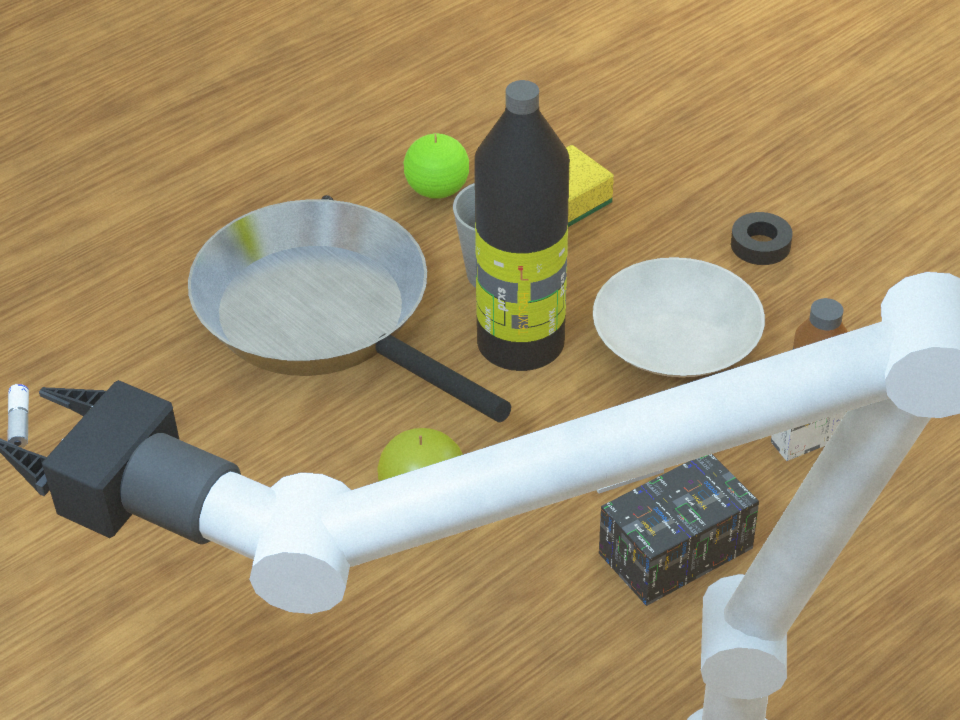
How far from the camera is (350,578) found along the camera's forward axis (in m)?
1.804

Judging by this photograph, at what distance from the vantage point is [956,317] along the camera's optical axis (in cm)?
127.6

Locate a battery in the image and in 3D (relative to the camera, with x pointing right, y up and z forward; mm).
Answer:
[18,415], at (-329, -40, 1435)

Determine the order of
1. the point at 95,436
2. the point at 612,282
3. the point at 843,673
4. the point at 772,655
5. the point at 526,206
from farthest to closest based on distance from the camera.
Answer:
the point at 612,282 → the point at 526,206 → the point at 843,673 → the point at 772,655 → the point at 95,436

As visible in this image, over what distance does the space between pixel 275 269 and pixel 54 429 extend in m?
0.297

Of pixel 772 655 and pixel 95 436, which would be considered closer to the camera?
pixel 95 436

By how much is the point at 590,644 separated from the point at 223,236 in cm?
61.3

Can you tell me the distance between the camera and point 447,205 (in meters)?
2.168

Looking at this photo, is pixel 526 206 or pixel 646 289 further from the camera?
pixel 646 289

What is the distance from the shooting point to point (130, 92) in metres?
2.316

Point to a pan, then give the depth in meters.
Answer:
(320, 293), 2.065 meters

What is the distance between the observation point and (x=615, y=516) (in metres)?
1.765

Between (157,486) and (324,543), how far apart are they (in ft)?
0.424

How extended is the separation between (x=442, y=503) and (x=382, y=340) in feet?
2.138

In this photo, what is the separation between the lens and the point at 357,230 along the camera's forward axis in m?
2.105

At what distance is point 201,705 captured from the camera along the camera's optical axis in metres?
1.708

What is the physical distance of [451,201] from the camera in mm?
2173

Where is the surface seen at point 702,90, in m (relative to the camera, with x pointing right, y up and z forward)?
(0.255, 0.309, 2.308)

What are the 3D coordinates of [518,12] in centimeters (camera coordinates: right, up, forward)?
(4.6, 41.7, 242.1)
